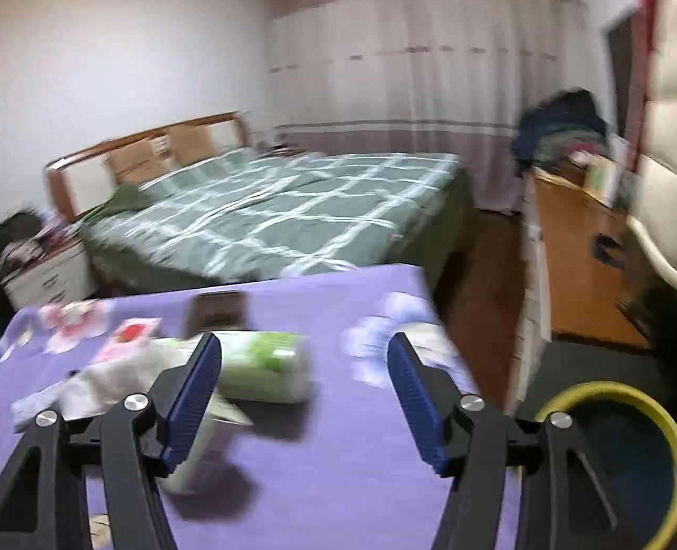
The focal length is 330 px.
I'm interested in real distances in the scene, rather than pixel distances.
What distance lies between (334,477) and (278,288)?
23.7cm

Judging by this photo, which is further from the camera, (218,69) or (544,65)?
(218,69)

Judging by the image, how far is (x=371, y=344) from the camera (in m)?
0.310

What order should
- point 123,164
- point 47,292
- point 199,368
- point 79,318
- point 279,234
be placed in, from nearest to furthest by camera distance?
point 199,368 < point 79,318 < point 279,234 < point 47,292 < point 123,164

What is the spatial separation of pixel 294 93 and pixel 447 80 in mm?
1615

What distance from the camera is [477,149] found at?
8.009 ft

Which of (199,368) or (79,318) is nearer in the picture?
(199,368)

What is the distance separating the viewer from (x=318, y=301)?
36.4 cm

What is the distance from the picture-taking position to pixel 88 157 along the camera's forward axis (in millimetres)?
1668

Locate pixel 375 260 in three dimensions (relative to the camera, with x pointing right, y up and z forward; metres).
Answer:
(0.101, 0.038, 0.867)

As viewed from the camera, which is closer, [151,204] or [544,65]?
[151,204]

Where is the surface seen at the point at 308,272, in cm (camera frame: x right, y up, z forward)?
(-7.0, 0.6, 75.7)

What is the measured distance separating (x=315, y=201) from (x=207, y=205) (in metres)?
0.537

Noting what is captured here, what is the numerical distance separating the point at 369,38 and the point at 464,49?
2.933 feet

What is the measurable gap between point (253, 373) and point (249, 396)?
28 millimetres

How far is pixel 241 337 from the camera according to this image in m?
0.259

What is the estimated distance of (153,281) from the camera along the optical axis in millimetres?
1110

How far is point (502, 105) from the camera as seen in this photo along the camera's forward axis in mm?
2195

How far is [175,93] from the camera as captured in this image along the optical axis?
219.0cm

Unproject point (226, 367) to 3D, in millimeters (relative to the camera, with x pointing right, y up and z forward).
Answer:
(-86, -74, 237)

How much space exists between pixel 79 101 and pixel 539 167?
3163 millimetres

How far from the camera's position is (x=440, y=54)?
7.325 ft

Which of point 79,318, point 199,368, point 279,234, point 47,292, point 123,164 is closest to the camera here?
point 199,368
